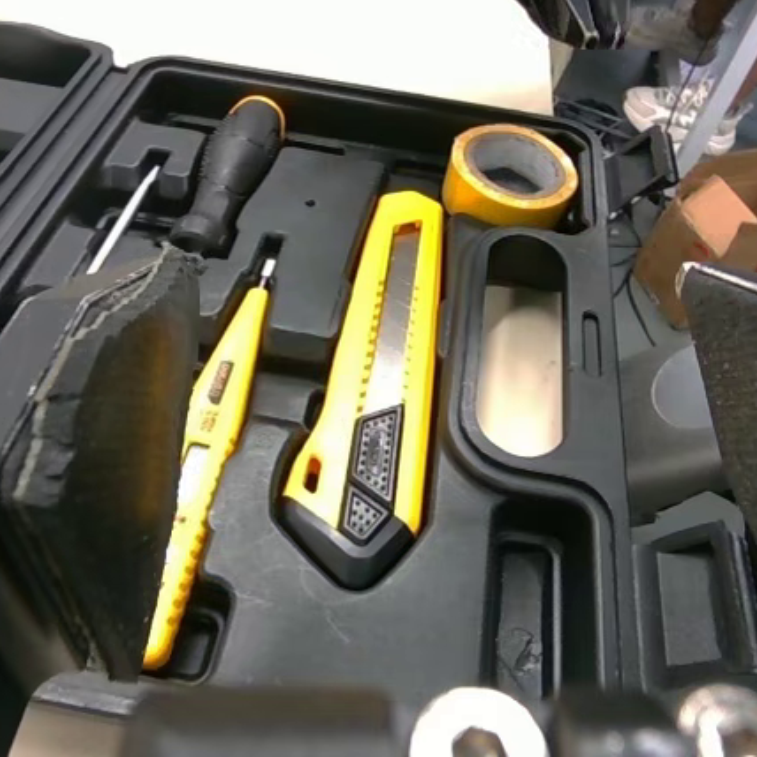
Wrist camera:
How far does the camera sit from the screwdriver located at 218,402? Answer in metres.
about 0.192 metres

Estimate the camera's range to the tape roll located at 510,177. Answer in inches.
about 10.0 inches

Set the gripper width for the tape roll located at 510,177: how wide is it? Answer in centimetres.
about 4.5 centimetres

